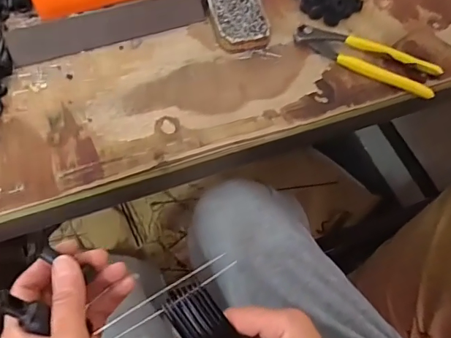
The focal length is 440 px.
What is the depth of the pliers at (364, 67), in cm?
50.2
